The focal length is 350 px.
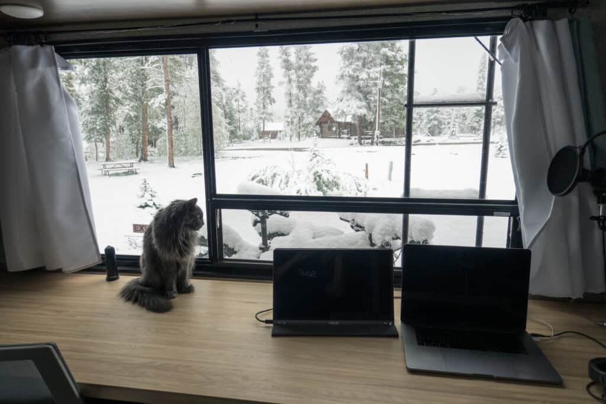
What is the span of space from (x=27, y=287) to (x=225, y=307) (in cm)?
109

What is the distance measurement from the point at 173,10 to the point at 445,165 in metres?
1.42

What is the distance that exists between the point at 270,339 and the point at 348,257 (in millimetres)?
422

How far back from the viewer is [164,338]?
50.1 inches

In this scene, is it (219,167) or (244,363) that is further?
(219,167)

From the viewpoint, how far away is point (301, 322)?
135 centimetres

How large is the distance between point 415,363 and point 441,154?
3.07 feet

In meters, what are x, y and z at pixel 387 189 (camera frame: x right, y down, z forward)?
(0.41, -0.06, 1.70)

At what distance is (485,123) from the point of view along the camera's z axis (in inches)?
61.3

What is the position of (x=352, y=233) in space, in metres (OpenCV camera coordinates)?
(0.25, 0.16, 1.77)

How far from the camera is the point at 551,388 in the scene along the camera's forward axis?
1.00 meters

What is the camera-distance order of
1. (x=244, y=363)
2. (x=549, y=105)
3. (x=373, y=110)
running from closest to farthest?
(x=244, y=363)
(x=549, y=105)
(x=373, y=110)

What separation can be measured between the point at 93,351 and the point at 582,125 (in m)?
1.96

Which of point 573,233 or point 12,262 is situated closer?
point 573,233

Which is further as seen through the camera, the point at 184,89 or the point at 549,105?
the point at 184,89

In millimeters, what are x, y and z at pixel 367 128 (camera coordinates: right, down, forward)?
(309, -350, 1662)

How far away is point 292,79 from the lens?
5.50ft

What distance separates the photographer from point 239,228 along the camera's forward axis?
6.16ft

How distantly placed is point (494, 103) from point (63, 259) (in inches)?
86.1

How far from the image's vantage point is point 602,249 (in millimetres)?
1378

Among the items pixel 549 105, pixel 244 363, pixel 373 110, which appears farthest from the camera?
pixel 373 110

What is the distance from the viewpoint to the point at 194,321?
1395 mm

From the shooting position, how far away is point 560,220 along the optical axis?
4.50 ft
